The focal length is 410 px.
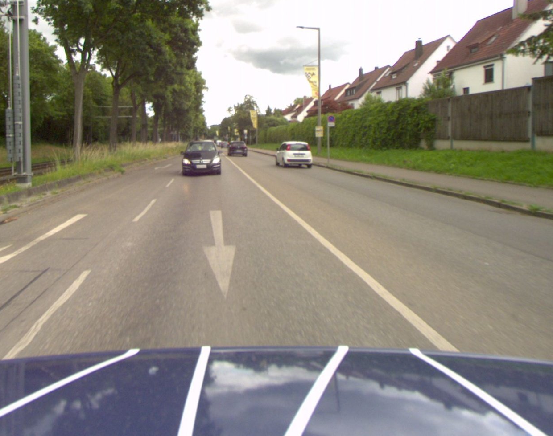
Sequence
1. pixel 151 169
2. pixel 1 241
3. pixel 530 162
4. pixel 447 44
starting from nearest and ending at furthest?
1. pixel 1 241
2. pixel 530 162
3. pixel 151 169
4. pixel 447 44

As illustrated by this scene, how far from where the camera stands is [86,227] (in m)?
7.82

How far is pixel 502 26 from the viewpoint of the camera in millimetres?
36715

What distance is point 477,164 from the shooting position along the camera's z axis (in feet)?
56.8

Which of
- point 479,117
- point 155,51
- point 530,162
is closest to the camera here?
point 530,162

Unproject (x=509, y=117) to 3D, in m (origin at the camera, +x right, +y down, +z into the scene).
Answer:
(8.84, -4.05, 17.24)

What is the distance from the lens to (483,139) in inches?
742

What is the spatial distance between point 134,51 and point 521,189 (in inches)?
619

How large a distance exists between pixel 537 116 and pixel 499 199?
590 centimetres

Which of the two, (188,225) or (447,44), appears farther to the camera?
(447,44)

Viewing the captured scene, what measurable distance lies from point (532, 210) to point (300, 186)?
7.20m

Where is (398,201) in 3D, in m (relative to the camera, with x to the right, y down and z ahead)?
(3.27, -0.55, 12.33)

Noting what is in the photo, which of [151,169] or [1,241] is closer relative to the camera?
[1,241]

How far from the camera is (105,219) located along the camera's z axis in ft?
28.2

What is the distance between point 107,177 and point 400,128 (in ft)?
56.7

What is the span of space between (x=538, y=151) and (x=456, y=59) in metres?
27.8

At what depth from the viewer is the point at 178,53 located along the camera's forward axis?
23.2m

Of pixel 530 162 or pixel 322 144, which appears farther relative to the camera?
pixel 322 144

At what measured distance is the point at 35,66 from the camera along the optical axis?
35.8 m

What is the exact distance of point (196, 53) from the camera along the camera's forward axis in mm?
24286

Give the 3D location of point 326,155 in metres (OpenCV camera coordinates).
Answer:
(3.76, -5.21, 33.94)

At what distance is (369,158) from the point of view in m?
27.2

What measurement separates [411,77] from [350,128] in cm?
1903
